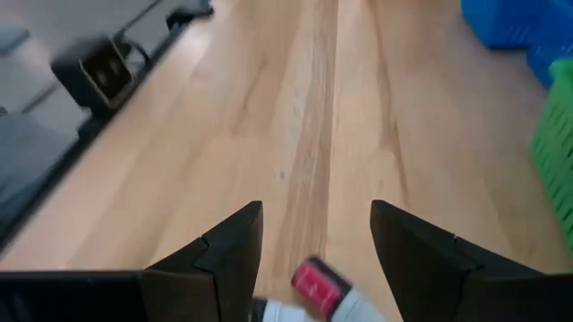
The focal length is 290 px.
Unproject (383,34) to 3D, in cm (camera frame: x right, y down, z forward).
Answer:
(10.4, -13.9, 31.1)

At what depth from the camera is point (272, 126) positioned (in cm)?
22.2

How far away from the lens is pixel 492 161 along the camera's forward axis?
18.3 centimetres

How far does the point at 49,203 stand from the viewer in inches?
7.36

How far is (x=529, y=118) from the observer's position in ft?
0.681

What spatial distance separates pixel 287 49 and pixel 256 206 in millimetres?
245

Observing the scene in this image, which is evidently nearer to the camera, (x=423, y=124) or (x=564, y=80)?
(x=564, y=80)

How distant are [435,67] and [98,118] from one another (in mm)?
299

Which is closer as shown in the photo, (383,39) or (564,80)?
(564,80)

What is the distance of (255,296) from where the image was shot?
139 millimetres

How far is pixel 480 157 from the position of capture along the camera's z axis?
0.186 m

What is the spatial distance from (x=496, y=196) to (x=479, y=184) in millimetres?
11

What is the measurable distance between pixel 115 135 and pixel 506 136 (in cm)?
29.1

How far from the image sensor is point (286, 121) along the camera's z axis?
225 mm

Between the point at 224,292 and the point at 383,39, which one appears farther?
the point at 383,39

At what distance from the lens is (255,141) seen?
0.694ft

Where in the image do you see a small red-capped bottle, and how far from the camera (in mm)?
(315,288), 125 mm

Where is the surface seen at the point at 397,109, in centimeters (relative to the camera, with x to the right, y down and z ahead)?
(8.5, -4.1, 22.5)
